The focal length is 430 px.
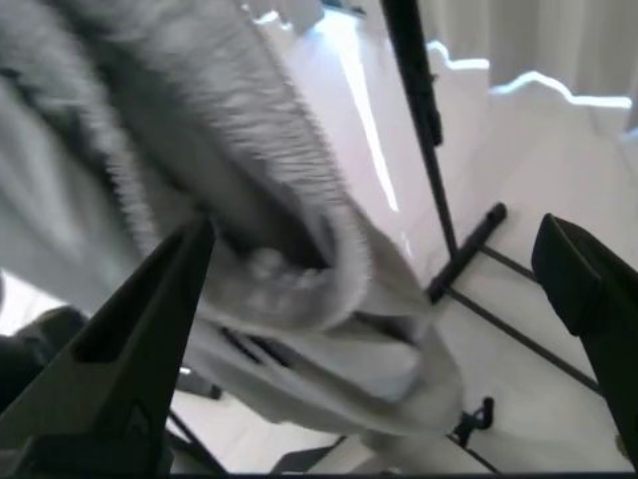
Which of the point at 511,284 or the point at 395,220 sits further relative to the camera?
the point at 395,220

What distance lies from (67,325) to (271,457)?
741 millimetres

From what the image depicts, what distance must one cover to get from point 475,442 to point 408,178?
74.3cm

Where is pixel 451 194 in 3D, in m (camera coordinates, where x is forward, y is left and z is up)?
(1.223, -0.384, 0.130)

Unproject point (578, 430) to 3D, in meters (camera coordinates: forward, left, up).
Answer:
(0.848, -0.537, -0.395)

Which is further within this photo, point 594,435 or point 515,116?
point 515,116

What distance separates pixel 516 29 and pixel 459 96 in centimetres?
25.9

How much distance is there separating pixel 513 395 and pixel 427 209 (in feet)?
1.779

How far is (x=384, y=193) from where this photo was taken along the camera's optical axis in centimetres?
130.6

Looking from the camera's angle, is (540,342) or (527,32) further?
(527,32)

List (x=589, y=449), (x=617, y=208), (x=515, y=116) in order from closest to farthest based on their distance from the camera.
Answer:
(x=589, y=449) → (x=617, y=208) → (x=515, y=116)

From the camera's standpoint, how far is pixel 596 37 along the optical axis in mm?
1052

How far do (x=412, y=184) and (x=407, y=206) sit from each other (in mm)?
81

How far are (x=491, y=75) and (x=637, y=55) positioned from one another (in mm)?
390

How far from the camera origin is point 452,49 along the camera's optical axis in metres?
1.430

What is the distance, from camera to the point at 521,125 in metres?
1.250

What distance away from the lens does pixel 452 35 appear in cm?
137.7

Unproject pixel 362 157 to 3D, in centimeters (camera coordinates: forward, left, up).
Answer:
(141.0, -14.4, 27.0)

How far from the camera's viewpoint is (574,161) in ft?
3.704

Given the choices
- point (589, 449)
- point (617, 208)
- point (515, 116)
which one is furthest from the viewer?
point (515, 116)

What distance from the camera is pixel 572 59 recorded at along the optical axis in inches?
45.12

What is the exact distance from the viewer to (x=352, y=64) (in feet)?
5.401

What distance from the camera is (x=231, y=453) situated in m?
1.085
